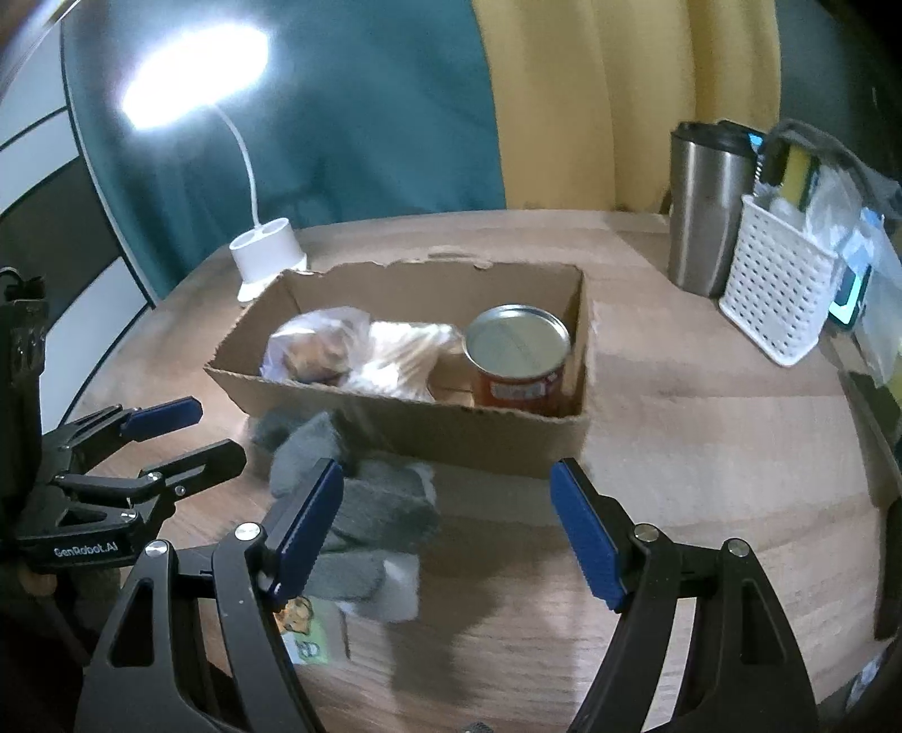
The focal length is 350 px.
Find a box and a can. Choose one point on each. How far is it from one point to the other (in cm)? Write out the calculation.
Box: pixel (437, 291), depth ≈ 25.5 cm
Can: pixel (518, 347), depth ≈ 17.2 cm
Gap across the image ≈ 6.4 cm
Depth gap = 25.5 − 17.2 = 8.3 cm
Distance = √(gap across the image² + depth gap²) = √(6.4² + 8.3²) = 10.5 cm
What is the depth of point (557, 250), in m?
0.368
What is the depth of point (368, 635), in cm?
13.8
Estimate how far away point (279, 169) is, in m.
0.468
